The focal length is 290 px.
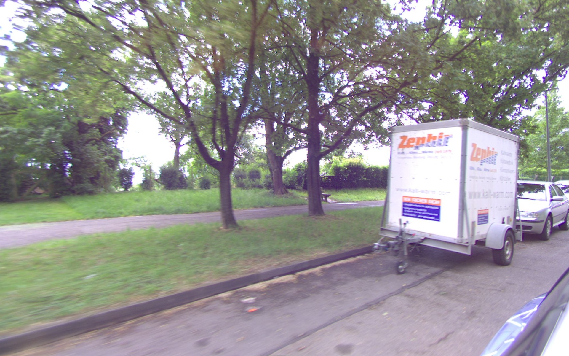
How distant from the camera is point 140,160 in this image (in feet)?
108

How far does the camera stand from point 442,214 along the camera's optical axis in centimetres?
491

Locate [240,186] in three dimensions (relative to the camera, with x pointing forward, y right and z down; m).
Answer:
(20.63, -2.83, 0.80)

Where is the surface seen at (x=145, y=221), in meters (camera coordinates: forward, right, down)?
(9.57, -4.41, 1.45)

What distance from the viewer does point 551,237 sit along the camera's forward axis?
7.37 m

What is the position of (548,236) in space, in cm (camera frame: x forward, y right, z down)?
(731, 666, 148)

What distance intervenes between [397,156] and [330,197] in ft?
47.8

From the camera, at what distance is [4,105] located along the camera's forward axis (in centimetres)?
1478

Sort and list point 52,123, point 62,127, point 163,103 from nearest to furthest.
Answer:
point 163,103 → point 62,127 → point 52,123

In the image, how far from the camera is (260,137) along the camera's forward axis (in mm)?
18110

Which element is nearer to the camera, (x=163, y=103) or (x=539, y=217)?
(x=539, y=217)

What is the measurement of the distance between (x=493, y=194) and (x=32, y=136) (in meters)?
18.5

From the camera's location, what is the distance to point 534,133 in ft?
67.6

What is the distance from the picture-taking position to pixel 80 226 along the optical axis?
27.4ft

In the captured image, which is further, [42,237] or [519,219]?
[42,237]

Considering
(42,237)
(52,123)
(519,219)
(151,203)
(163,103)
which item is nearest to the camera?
(519,219)

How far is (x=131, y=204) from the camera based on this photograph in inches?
498

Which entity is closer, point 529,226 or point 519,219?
point 519,219

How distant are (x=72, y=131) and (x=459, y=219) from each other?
18336mm

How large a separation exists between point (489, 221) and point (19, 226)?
38.4ft

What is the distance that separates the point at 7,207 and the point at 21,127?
418 cm

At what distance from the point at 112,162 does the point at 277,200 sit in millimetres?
17187

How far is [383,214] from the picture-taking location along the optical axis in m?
5.79
